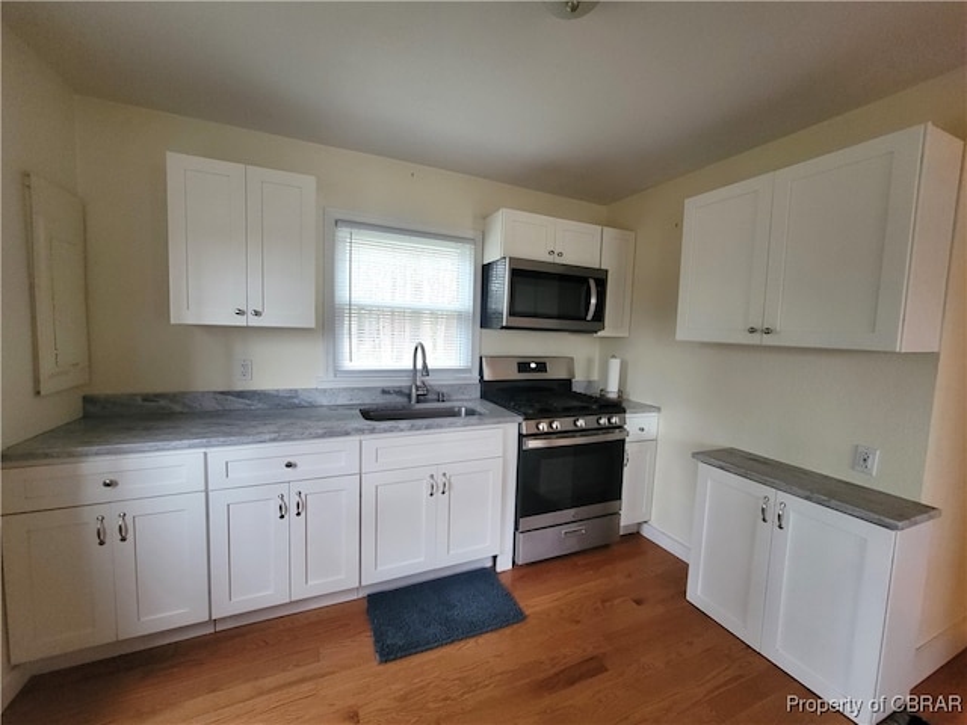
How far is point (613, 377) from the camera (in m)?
3.057
